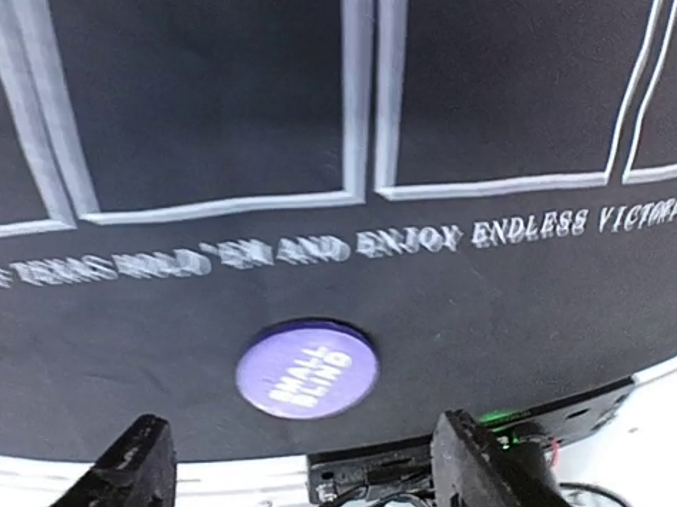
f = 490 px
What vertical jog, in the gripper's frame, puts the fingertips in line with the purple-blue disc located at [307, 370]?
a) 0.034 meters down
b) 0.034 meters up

a

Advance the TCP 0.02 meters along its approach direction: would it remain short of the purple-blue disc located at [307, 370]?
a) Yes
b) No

a

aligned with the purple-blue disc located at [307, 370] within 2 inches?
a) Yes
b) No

a

